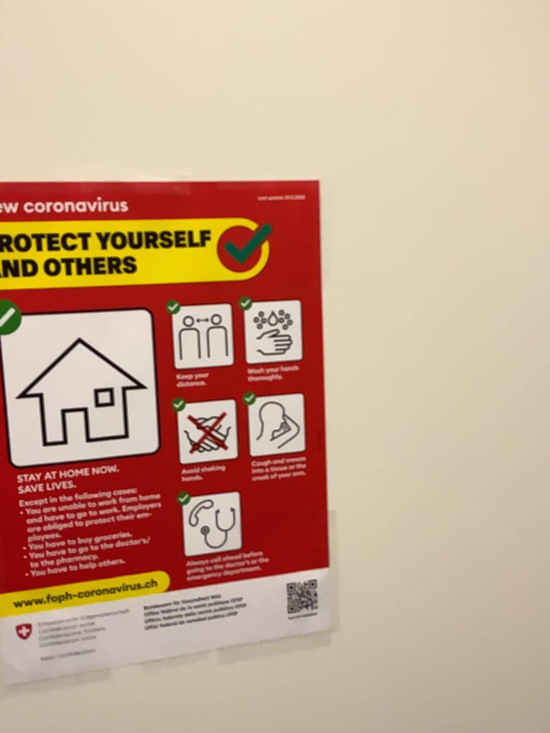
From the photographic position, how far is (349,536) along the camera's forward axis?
2.35ft

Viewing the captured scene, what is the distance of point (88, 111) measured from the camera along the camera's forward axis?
1.98ft

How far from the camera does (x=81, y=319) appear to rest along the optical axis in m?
0.63

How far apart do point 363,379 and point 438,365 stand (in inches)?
3.1

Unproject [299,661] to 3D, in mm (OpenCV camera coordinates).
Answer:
(23, 283, 725)

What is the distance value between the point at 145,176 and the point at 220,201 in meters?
0.07

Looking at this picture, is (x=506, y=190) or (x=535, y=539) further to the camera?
(x=535, y=539)

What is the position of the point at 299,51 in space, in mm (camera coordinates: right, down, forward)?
(21, -269, 644)

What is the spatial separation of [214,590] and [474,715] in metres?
0.32

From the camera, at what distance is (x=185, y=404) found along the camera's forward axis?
0.66 m

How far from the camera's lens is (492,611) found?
0.78 metres

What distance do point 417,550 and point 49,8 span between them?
1.90ft

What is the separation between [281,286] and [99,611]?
326 mm

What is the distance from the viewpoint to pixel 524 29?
0.70 meters

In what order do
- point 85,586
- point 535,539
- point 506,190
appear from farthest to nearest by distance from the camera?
point 535,539
point 506,190
point 85,586

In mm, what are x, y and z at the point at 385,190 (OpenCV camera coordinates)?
(99, -159, 681)

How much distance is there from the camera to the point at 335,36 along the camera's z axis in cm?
65

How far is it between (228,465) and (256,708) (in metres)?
0.24

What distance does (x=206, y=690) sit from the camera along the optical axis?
27.4 inches

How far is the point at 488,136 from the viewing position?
703 millimetres

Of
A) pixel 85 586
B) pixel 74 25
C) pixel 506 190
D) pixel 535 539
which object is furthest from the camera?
pixel 535 539

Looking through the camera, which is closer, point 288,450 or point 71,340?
point 71,340

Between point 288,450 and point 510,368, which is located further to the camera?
point 510,368
